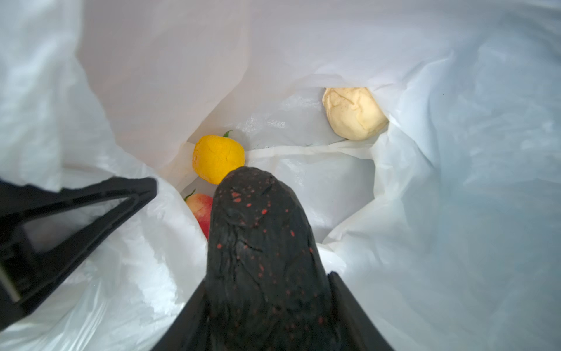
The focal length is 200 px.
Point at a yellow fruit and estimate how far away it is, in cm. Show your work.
Location: (219, 154)
Opposite edges: (195, 171), (236, 141)
Apparent span = sqrt((236 - 195)^2 + (171 - 141)^2) = 51 px
True span ≈ 6.3 cm
Depth = focal length * true span / apparent span = 200 * 6.3 / 51 = 24.7 cm
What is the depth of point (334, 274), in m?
0.077
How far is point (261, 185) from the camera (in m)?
0.088
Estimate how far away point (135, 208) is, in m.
0.133
